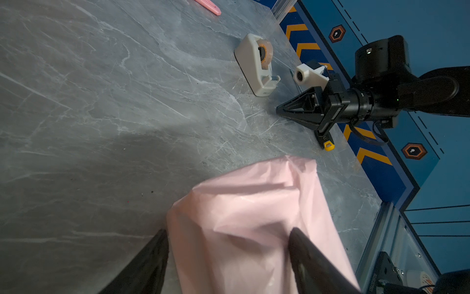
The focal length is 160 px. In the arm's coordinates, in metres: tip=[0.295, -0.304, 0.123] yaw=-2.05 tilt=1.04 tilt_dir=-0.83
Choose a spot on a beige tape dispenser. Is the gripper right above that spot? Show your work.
Beige tape dispenser: at (253, 51)
Spot straight below the gripper: (227, 239)
Gap right in the image ≈ 0.102 m
Gap up in the image ≈ 0.312 m
Image right, in the arm's axes = (cos(yaw), sin(yaw)) = (cos(-2.05), sin(-2.05)) = (-0.461, -0.887)
Image up, in the arm's axes = (-sin(yaw), cos(yaw)) = (0.887, -0.461)
Move = gap right · image right + gap up · image up = 0.102 · (-0.461, -0.887) + 0.312 · (0.887, -0.461) = (0.230, -0.234) m
Target = tip + move = (0.295, -0.304) + (0.230, -0.234) = (0.525, -0.538) m
Length of the move = √(0.230² + (-0.234)²) = 0.328 m
Lined up (within 0.02 m)? 0.328 ≥ 0.02, so no
